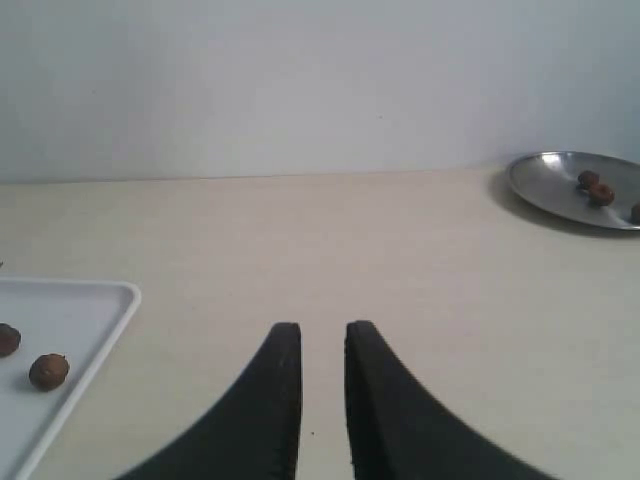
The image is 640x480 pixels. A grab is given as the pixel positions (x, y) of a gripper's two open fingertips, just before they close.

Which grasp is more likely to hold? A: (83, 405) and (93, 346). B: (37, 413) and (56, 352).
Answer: B

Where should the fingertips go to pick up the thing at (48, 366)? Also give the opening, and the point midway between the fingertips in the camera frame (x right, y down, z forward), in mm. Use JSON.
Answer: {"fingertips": [[17, 395], [86, 364]], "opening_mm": 47, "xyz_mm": [-195, 117, 365]}

